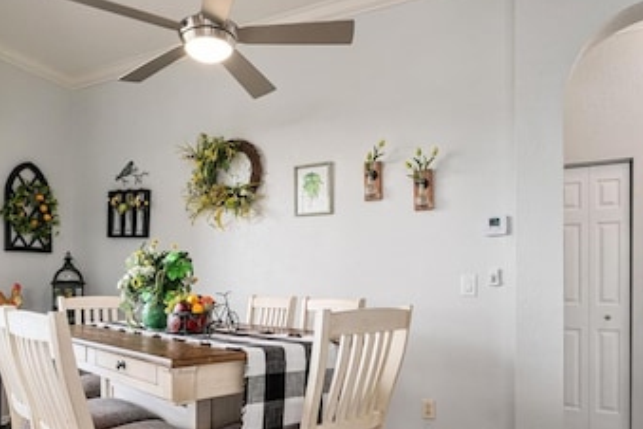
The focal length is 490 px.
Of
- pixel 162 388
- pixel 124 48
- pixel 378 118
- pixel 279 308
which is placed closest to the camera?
pixel 162 388

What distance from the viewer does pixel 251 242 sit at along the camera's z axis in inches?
138

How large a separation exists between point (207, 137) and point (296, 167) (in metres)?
0.78

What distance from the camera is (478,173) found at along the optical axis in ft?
9.62

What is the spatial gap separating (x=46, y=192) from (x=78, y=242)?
540mm

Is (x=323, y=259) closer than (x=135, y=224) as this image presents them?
Yes

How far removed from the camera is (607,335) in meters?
3.52

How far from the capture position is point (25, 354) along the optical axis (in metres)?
1.30

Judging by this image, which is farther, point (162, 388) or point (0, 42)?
point (0, 42)

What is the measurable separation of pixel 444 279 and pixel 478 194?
1.67 feet

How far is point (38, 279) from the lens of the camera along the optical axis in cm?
370

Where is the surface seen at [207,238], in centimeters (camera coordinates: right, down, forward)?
(-87, 20, 366)

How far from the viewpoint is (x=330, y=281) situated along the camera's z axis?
10.5ft

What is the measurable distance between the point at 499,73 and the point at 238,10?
1655mm

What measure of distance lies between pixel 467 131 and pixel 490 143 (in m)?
0.14

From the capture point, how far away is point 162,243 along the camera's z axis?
3819 millimetres

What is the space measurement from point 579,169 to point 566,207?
28 cm

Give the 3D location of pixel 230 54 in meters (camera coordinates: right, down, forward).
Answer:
(-0.39, -0.65, 2.15)

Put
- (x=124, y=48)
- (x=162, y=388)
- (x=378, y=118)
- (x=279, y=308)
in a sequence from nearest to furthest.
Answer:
(x=162, y=388), (x=279, y=308), (x=378, y=118), (x=124, y=48)

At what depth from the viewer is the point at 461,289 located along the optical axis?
2.88 meters

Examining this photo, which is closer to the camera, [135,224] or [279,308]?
[279,308]

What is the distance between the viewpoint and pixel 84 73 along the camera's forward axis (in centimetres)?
412

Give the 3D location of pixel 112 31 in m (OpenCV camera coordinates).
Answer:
(-1.47, -1.24, 3.52)
